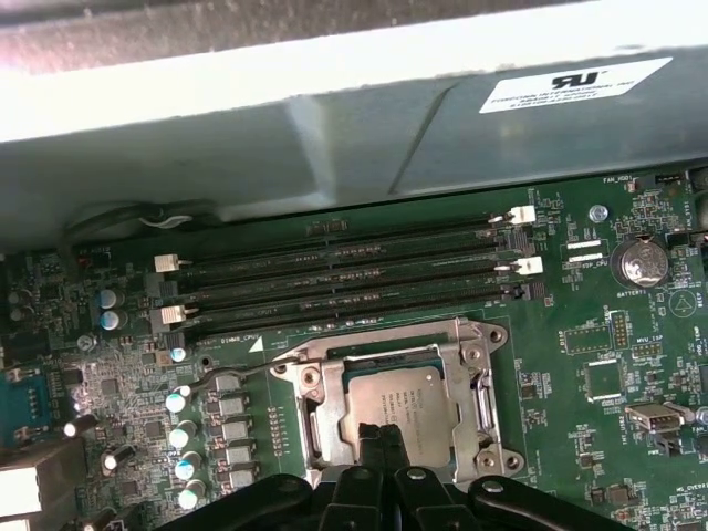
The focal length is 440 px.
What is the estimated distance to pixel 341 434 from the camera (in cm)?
18.2

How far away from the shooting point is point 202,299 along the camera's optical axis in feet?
0.608

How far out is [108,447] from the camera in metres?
0.188

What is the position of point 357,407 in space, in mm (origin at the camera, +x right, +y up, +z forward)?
(1, -57, 181)

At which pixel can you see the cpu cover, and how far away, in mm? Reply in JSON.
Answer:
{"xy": [315, 408], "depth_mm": 186}

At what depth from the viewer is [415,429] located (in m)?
0.181

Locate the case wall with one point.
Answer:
(333,123)

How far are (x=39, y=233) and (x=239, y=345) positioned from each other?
8.6cm

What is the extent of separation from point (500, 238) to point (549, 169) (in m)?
0.033

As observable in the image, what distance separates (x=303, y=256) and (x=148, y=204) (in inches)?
2.50

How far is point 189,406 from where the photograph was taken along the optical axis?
188 mm

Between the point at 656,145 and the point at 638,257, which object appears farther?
the point at 638,257

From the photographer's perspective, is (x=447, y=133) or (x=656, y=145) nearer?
(x=447, y=133)

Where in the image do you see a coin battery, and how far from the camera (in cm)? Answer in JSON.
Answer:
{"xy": [641, 264], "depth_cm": 18.5}

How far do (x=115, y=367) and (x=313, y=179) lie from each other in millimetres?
126

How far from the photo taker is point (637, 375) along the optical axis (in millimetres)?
191

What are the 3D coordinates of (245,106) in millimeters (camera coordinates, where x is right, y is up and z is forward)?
(-11, 16, 42)

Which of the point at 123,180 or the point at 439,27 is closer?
the point at 439,27

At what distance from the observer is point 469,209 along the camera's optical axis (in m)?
0.189

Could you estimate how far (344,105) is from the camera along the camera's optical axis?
7.9cm
